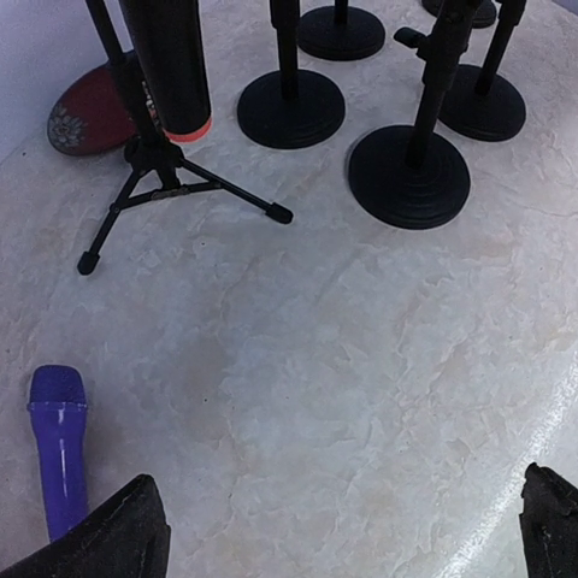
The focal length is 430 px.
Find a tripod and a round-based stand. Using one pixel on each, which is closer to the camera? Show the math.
Tripod: pixel (151, 151), depth ≈ 29.3 cm
Round-based stand: pixel (424, 198), depth ≈ 35.6 cm
Depths: 29.3 < 35.6
Closer to the camera: tripod
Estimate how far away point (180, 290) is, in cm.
33.1
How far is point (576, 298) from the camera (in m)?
0.343
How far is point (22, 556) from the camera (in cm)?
23.4
